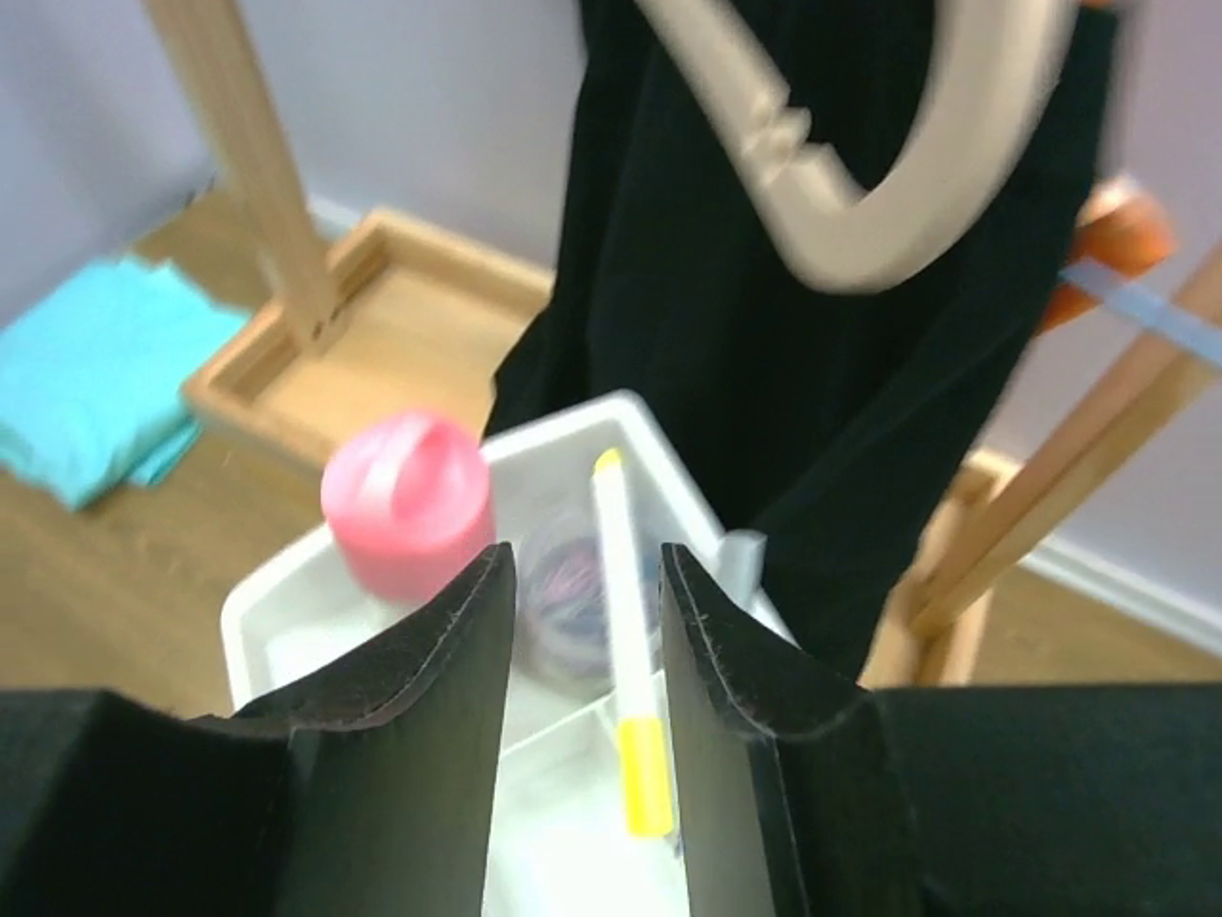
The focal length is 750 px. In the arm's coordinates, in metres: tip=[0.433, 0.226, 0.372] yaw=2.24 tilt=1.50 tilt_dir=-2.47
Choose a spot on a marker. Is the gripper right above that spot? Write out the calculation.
Marker: pixel (631, 652)
Where the gripper would land: (581, 719)
Gap right in the picture ≈ 0.014 m
Gap up in the picture ≈ 0.014 m
Picture right, in the arm's axes = (cos(yaw), sin(yaw)) = (cos(2.24), sin(2.24)) = (-0.620, 0.784)
Picture up, in the arm's axes = (-sin(yaw), cos(yaw)) = (-0.784, -0.620)
Move = gap right × picture right + gap up × picture up = 0.014 × (-0.620, 0.784) + 0.014 × (-0.784, -0.620) = (-0.020, 0.002) m
Goal = tip + move = (0.433, 0.226) + (-0.020, 0.002) = (0.413, 0.228) m
Distance to move = √((-0.020)² + 0.002²) = 0.02010 m
Lined up (within 0.02 m)? 0.02010 ≥ 0.02, so no
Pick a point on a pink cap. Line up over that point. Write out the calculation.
Pink cap: pixel (405, 501)
Where the gripper would land: (581, 719)
Gap right in the picture ≈ -0.043 m
Gap up in the picture ≈ 0.025 m
Picture right, in the arm's axes = (cos(yaw), sin(yaw)) = (cos(2.24), sin(2.24)) = (-0.620, 0.784)
Picture up, in the arm's axes = (-sin(yaw), cos(yaw)) = (-0.784, -0.620)
Move = gap right × picture right + gap up × picture up = -0.043 × (-0.620, 0.784) + 0.025 × (-0.784, -0.620) = (0.007, -0.049) m
Goal = tip + move = (0.433, 0.226) + (0.007, -0.049) = (0.440, 0.177) m
Distance to move = √(0.007² + (-0.049)²) = 0.049 m
Already lined up (within 0.02 m)? 0.049 ≥ 0.02, so no
